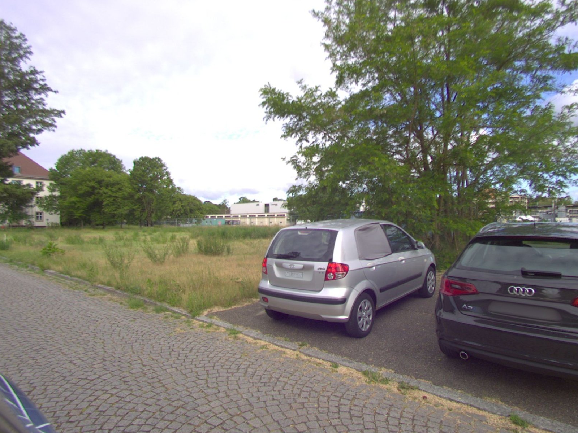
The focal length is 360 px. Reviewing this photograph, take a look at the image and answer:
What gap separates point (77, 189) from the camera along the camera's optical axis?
64481 millimetres

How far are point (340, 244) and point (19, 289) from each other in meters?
7.49

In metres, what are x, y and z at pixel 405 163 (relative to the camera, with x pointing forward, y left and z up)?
(8.58, -2.81, 1.23)

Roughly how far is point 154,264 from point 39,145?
5289 cm

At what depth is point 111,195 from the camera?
62.7 metres

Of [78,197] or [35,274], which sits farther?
[78,197]

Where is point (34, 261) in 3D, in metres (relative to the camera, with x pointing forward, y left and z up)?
(13.32, 9.17, -1.57)

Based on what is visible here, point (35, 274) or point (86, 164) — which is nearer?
point (35, 274)

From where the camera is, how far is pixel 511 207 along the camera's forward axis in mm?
14627

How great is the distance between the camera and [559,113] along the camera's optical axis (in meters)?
7.59

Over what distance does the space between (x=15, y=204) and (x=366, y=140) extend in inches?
2464

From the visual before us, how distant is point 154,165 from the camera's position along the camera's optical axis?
2208 inches

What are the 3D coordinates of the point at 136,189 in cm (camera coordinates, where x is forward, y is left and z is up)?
(5771, 2411, 419)

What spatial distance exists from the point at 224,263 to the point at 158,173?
159 feet

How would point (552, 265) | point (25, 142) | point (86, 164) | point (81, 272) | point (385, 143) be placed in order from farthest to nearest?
point (86, 164) → point (25, 142) → point (385, 143) → point (81, 272) → point (552, 265)

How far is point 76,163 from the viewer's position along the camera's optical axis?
79635 mm

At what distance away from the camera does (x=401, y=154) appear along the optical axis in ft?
41.1

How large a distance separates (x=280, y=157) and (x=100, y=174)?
6409 centimetres

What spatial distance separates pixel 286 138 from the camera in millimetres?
9093

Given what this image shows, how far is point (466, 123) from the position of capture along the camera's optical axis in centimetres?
817

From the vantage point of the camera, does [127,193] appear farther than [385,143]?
Yes

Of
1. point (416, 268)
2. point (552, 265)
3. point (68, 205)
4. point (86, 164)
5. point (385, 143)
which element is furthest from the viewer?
point (86, 164)

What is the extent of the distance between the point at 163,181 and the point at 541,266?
57.6 metres
